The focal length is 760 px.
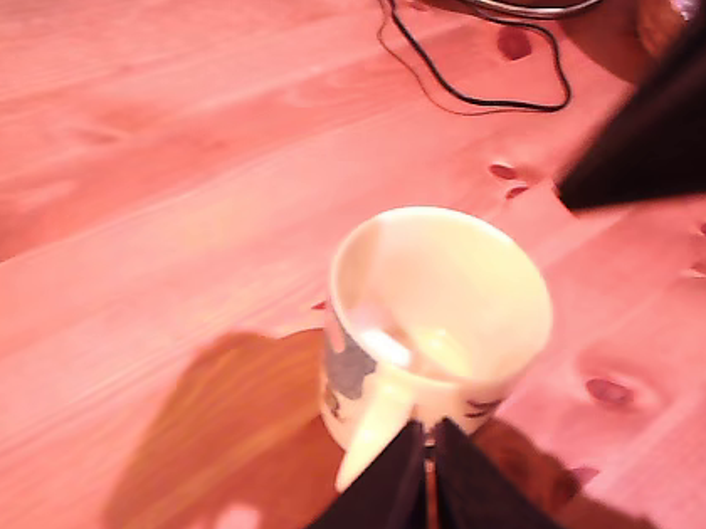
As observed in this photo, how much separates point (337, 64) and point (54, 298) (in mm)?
234

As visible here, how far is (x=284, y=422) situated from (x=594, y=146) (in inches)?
7.05

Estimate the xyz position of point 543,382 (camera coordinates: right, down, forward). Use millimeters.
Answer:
(90, 56, 354)

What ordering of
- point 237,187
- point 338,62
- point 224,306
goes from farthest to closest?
1. point 338,62
2. point 237,187
3. point 224,306

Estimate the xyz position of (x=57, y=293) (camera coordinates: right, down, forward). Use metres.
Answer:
(-0.128, 0.013, 0.344)

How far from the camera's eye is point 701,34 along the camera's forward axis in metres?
0.19

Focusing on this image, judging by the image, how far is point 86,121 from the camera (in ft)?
1.36

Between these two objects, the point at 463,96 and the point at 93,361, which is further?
the point at 463,96

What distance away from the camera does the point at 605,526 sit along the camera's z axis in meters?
0.31

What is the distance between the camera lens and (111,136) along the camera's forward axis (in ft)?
1.35

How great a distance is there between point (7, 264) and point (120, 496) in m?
0.12

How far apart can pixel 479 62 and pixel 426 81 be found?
0.162 ft

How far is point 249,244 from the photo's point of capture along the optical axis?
1.244ft

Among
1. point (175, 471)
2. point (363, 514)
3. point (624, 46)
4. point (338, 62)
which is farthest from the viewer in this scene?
point (624, 46)

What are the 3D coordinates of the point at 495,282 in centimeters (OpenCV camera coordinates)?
(5.7, 0.7, 30.2)

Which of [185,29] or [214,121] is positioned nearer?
[214,121]

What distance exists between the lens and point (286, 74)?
0.47 meters

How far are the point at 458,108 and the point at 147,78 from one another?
186 mm

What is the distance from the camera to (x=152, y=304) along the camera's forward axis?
348 millimetres

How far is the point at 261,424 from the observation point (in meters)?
0.32

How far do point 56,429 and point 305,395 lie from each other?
0.320 feet

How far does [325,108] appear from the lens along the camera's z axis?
456 millimetres
